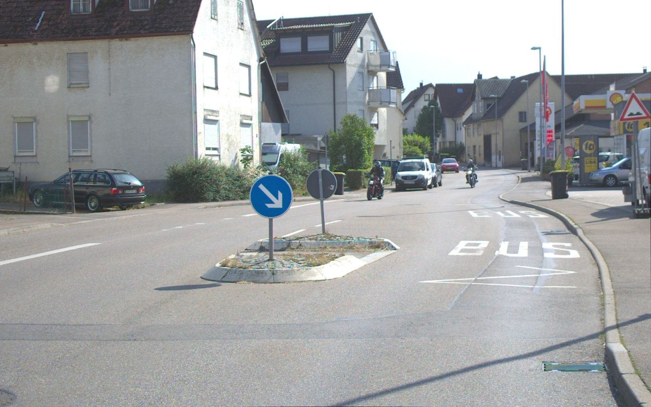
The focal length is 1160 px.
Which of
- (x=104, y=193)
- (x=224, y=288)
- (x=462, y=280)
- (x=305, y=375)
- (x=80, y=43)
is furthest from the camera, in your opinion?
(x=80, y=43)

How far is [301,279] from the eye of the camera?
50.5 feet

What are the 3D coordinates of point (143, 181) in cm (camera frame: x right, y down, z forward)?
(-638, -61, 4116)

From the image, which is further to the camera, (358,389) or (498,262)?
(498,262)

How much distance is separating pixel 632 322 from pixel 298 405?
16.6 ft

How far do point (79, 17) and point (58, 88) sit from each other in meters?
3.03

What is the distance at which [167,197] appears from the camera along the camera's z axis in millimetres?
44097

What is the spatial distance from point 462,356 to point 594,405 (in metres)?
2.01

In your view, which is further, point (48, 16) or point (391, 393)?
point (48, 16)

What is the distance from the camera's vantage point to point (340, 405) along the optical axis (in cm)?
772

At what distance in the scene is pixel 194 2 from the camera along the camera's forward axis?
47.1 meters

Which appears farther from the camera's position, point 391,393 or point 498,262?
point 498,262

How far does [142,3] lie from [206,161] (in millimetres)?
7527

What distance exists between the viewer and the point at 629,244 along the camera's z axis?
22.1 metres

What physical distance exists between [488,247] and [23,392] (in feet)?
49.3

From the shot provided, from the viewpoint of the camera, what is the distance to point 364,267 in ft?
56.8

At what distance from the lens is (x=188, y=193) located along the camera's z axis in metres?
44.4

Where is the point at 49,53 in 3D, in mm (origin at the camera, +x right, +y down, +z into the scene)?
(-11234, -5932, 47697)

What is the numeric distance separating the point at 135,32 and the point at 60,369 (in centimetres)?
3861

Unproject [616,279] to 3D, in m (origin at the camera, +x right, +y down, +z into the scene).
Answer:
(4.01, 1.10, 15.91)

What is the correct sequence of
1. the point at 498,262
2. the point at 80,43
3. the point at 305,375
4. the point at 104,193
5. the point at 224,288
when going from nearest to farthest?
1. the point at 305,375
2. the point at 224,288
3. the point at 498,262
4. the point at 104,193
5. the point at 80,43

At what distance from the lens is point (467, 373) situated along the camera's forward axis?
8851mm

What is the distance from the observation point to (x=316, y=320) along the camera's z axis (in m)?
11.9
